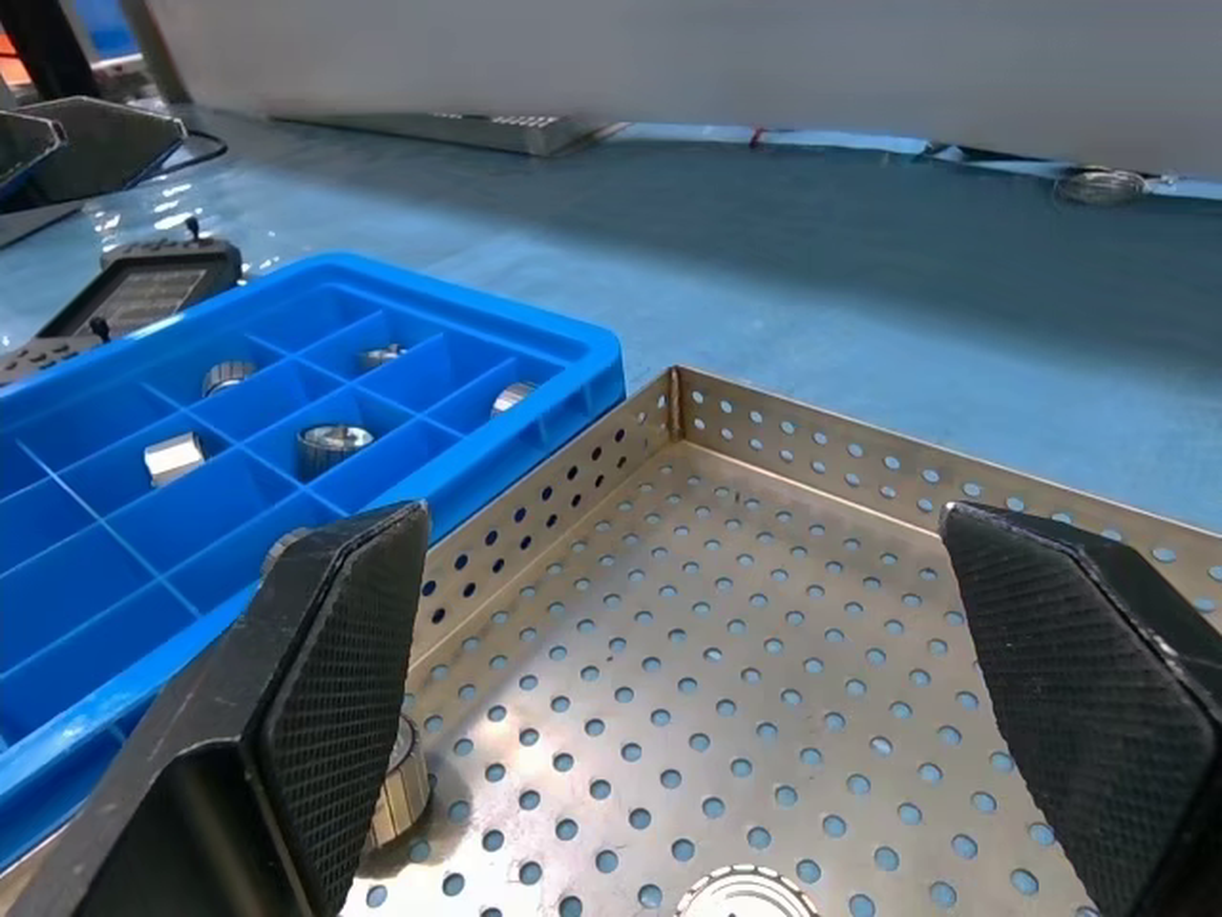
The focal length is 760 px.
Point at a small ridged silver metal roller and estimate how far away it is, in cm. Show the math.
Location: (325, 444)
Edges: (298, 460), (357, 426)
Span in the image = sqrt((357 - 298)**2 + (460 - 426)**2) = 68 px
True span ~ 2.9 cm
Distance from the camera = focal length * true span / span in the image = 760 * 2.9 / 68 = 32.4 cm
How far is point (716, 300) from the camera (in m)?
0.450
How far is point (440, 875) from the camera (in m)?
0.202
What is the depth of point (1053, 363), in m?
0.354
